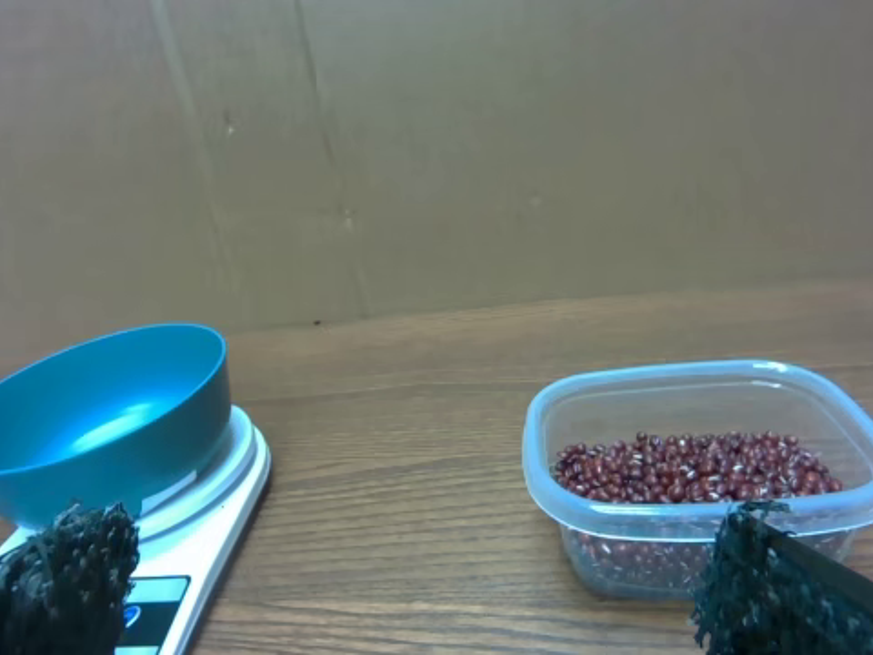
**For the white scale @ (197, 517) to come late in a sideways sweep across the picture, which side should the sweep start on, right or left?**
right

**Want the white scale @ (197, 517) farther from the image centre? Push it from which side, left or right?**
right

